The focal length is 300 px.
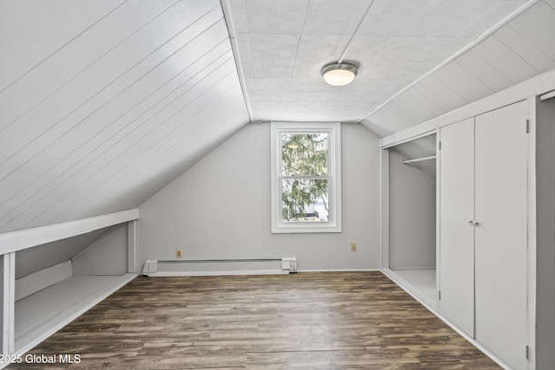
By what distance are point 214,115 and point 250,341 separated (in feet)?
6.64

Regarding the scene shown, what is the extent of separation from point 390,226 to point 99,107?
3928 millimetres

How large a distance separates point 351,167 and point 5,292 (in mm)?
3875

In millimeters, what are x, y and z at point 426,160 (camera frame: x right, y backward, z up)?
(1915, -3831, 311)

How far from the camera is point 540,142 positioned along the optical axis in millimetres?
1829

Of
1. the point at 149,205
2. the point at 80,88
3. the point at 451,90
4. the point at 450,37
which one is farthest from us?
the point at 149,205

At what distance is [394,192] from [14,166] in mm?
4152

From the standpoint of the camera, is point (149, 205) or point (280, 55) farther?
point (149, 205)

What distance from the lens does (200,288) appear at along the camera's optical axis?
3.67 m

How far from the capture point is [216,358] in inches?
85.1

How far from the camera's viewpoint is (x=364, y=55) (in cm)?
208

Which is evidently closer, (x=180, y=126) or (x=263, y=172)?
(x=180, y=126)

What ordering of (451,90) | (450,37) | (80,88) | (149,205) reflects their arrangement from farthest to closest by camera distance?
(149,205) → (451,90) → (450,37) → (80,88)

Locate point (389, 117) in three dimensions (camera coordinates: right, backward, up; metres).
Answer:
(1.35, -3.58, 0.81)

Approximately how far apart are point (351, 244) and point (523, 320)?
2.46m

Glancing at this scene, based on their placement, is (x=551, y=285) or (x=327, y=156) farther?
(x=327, y=156)

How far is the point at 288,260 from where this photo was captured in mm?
4211

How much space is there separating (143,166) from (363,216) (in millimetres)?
3024

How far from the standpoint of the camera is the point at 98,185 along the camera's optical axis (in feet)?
7.89

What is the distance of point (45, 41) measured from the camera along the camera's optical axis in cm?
97

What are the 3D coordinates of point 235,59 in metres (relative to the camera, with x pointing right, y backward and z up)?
(-0.30, -2.08, 0.88)

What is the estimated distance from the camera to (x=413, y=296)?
333 cm

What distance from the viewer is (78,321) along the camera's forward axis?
8.97 feet
